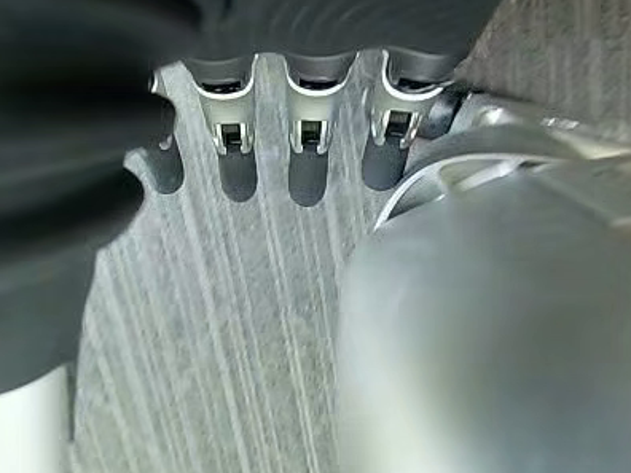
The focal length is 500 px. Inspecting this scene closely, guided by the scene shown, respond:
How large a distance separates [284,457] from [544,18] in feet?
1.982

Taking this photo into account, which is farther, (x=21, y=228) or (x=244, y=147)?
(x=244, y=147)

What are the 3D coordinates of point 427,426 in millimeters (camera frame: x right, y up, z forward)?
(34, -58, 156)

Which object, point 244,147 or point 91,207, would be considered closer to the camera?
point 91,207

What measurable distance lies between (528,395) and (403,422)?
0.124ft

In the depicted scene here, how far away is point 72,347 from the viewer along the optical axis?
0.211 feet

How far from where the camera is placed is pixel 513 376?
0.531 ft

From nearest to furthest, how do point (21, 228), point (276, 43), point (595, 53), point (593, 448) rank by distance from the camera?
1. point (21, 228)
2. point (276, 43)
3. point (593, 448)
4. point (595, 53)

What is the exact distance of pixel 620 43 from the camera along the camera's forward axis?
0.532 m

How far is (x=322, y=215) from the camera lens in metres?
0.573

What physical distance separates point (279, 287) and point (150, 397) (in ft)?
0.815

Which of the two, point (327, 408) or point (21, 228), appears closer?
point (21, 228)

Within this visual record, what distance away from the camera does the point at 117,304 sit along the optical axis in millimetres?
622

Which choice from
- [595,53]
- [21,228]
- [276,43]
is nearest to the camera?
[21,228]

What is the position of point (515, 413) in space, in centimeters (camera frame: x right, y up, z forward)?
(5.8, -5.2, 15.3)

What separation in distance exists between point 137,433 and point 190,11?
0.732 metres

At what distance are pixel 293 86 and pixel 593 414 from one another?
0.128 metres

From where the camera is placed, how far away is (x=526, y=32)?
0.528 metres

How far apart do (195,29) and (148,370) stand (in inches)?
25.73

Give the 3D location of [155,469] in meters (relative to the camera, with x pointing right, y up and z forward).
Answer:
(-0.234, -0.340, 0.699)

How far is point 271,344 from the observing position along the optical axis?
63.2cm

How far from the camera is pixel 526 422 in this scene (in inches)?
5.92

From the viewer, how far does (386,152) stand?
0.623 feet
